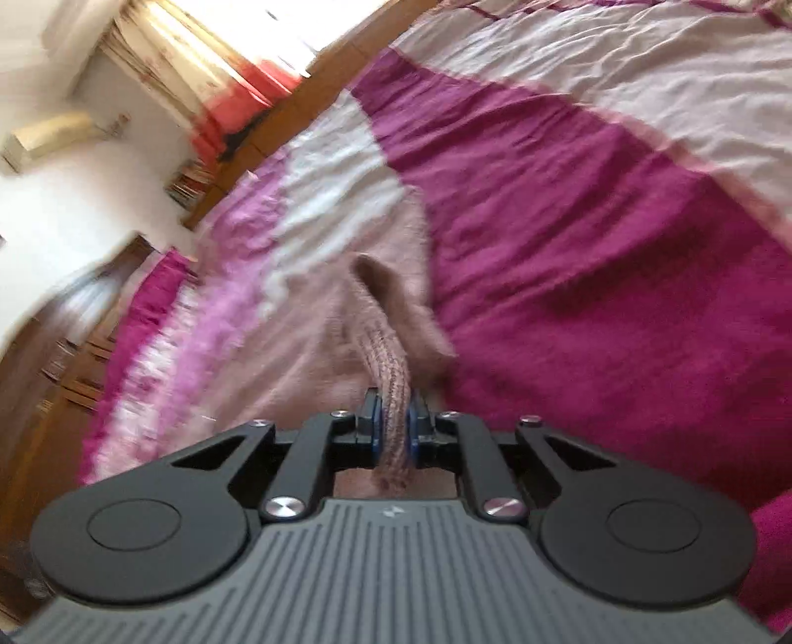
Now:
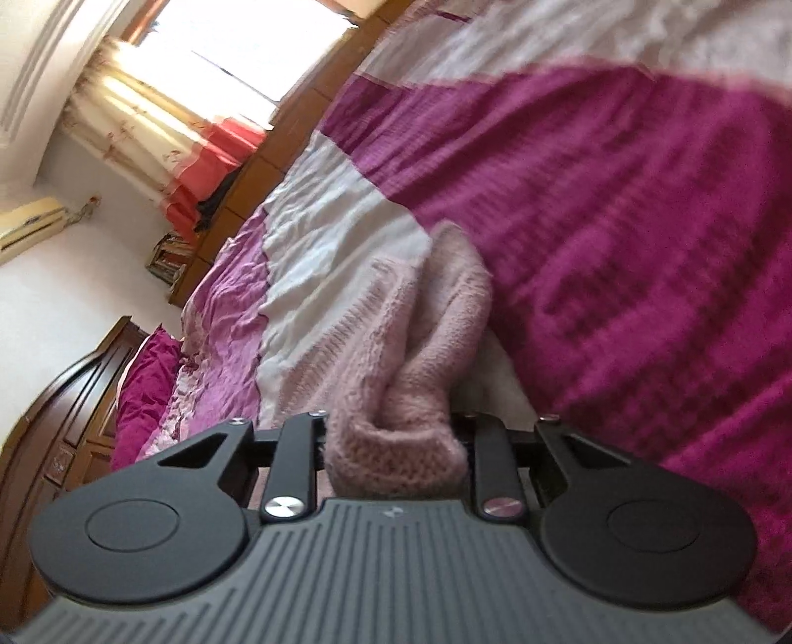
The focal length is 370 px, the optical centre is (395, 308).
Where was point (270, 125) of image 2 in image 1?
[307, 73]
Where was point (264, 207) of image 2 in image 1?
[289, 150]
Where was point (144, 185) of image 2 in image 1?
[175, 111]
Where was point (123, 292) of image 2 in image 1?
[139, 209]
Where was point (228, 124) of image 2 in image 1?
[267, 65]
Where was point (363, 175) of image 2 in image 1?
[375, 139]
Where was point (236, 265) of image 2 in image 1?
[255, 197]
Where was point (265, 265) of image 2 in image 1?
[283, 201]
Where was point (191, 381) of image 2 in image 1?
[194, 296]
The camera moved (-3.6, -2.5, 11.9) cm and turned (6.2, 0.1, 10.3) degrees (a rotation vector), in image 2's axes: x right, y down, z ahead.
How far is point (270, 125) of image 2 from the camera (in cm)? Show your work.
Match in image 1: (307, 73)
Lens distortion: too large to triangulate
Estimated depth: about 230.7 cm
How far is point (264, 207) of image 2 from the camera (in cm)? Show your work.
Match in image 1: (289, 150)
Lens distortion: too large to triangulate
Estimated depth: about 102.1 cm
